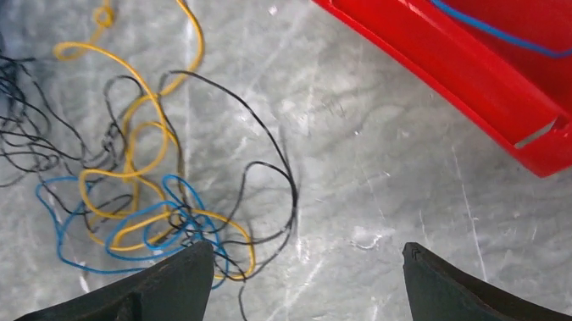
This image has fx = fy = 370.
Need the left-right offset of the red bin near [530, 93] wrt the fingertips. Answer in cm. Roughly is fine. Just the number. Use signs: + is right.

+7

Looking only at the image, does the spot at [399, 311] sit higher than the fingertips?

no

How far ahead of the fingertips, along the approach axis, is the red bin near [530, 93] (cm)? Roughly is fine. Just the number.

2

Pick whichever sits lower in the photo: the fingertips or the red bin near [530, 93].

the fingertips

